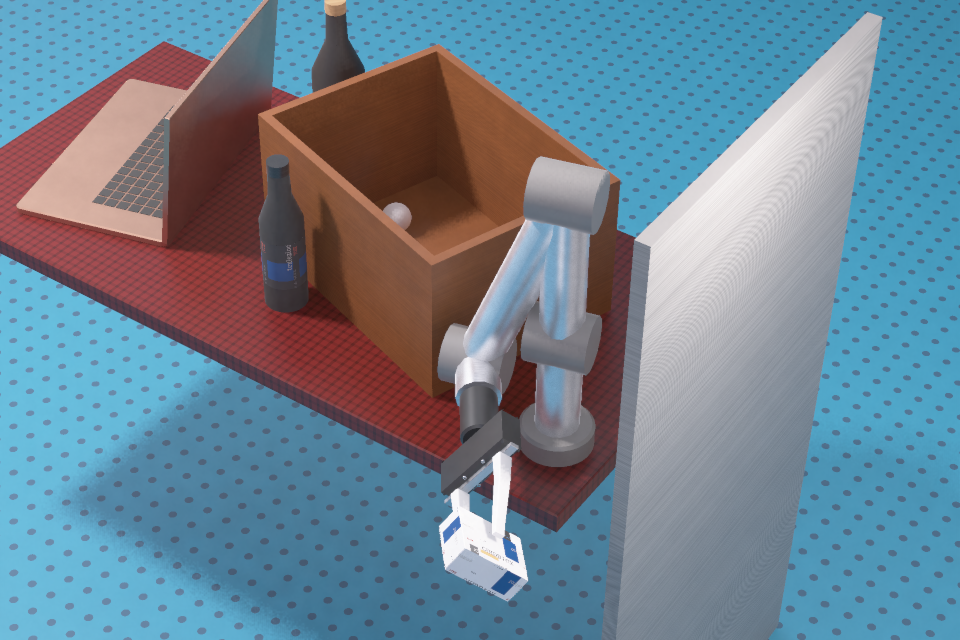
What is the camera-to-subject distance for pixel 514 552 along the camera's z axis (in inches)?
85.31

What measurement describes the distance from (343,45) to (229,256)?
336 mm

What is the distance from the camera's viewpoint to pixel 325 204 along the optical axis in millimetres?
2523

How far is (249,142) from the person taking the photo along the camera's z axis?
9.563ft

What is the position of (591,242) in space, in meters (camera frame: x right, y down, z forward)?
(0.146, -0.101, 2.517)

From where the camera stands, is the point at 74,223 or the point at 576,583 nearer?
the point at 74,223

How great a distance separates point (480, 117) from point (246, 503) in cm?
90.2

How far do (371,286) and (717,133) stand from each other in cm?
173.9

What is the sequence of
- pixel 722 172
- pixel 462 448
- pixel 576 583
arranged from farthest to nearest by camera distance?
1. pixel 576 583
2. pixel 462 448
3. pixel 722 172

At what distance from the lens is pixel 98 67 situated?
13.926 ft

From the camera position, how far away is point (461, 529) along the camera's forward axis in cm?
212.9

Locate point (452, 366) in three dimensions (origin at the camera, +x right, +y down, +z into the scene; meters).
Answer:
(-0.034, 0.057, 2.371)

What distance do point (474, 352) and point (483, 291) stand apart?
112 millimetres

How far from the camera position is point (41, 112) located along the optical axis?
4109 mm

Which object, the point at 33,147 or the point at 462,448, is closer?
the point at 462,448

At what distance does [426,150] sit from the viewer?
2.808m

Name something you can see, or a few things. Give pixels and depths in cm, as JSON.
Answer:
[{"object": "bottle", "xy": [282, 241], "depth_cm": 253.4}, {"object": "box", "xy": [482, 554], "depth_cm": 211.7}]

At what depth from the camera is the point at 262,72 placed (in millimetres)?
2870
